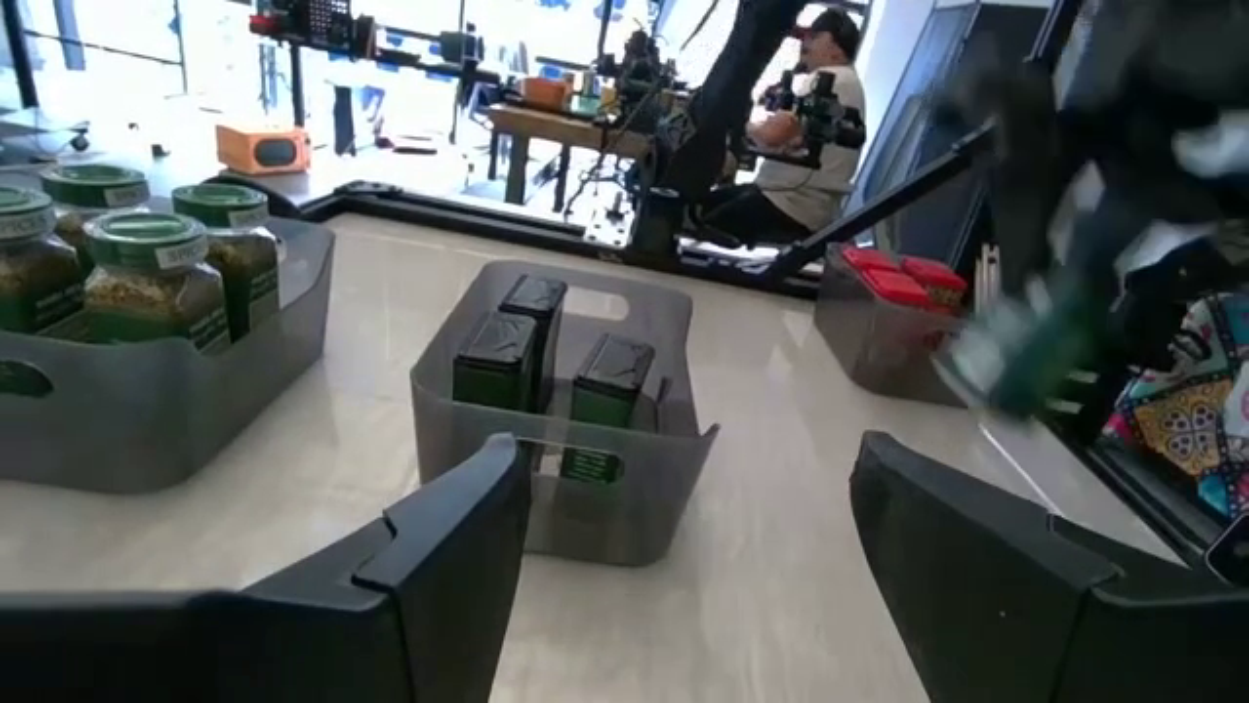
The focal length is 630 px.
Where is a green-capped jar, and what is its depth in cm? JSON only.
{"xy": [227, 206], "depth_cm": 41.4}
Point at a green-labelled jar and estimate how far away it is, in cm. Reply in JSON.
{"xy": [92, 188], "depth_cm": 35.9}
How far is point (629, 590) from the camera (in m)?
0.34
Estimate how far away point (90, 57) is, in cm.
346.3
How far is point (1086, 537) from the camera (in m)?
0.07
